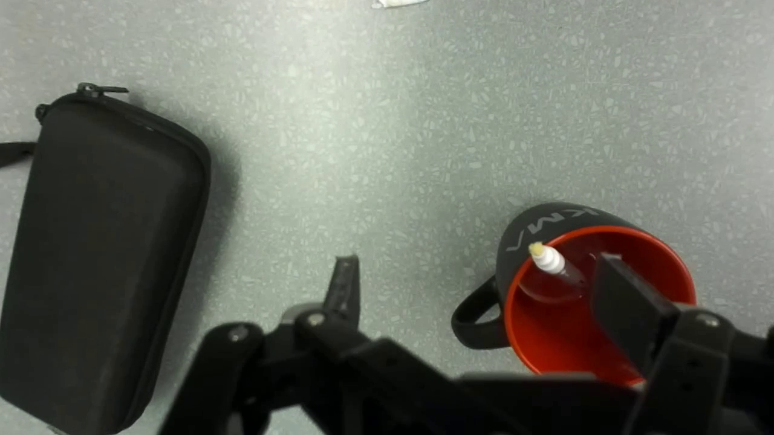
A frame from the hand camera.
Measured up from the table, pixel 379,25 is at 0 mm.
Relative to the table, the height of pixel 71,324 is 54 mm.
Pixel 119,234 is 53 mm above the table.
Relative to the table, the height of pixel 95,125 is 50 mm.
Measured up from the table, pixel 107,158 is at 52 mm.
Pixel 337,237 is 0 mm above the table.
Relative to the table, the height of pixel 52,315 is 53 mm.
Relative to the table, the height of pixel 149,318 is 47 mm.
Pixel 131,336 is 51 mm above the table.
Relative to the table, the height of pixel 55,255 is 53 mm.
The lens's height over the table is 288 mm.
